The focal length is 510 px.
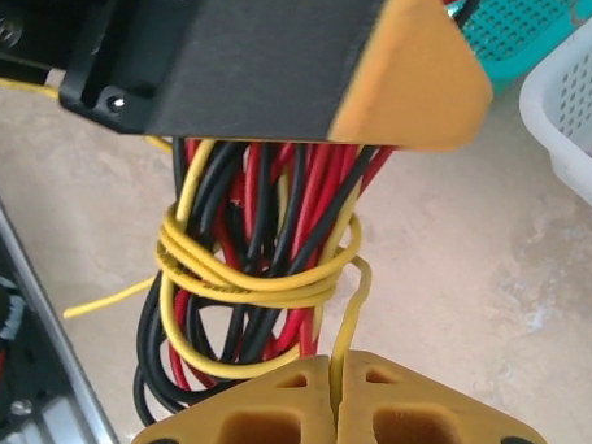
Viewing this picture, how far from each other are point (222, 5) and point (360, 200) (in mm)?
343

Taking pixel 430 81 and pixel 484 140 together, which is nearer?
pixel 430 81

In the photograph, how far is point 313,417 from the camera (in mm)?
71

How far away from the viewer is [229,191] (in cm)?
12.2

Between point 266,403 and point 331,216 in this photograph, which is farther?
point 331,216

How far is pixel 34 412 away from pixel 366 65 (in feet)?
1.435

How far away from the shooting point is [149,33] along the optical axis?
10.3cm

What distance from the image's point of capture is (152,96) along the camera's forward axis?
103mm

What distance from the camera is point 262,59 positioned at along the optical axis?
94 millimetres

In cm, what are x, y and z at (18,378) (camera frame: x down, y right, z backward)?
(12.6, -22.3, -43.7)

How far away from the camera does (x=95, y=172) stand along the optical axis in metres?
0.502

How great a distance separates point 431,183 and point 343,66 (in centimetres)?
34.3

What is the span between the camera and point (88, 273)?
46.7 cm

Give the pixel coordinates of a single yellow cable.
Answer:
(355, 300)

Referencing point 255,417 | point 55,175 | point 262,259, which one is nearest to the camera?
point 255,417

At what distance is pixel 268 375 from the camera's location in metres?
0.085

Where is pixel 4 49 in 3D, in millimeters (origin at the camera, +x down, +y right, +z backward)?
(-30, -51, -91)

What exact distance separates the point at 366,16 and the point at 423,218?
335 mm
